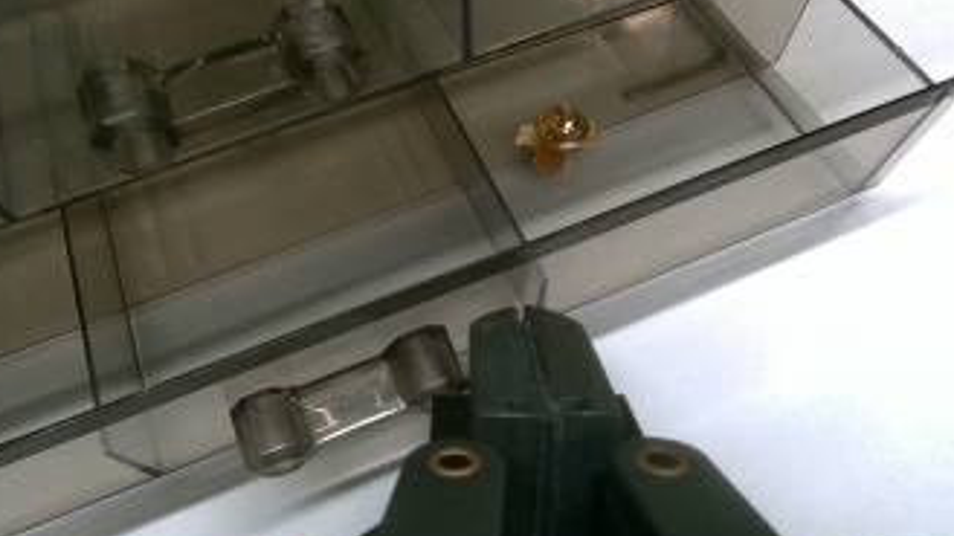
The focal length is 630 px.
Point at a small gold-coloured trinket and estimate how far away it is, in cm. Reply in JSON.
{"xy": [552, 137], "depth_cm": 13.6}
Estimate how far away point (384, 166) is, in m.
0.134
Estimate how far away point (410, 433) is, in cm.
10.5
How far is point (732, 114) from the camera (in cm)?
14.1
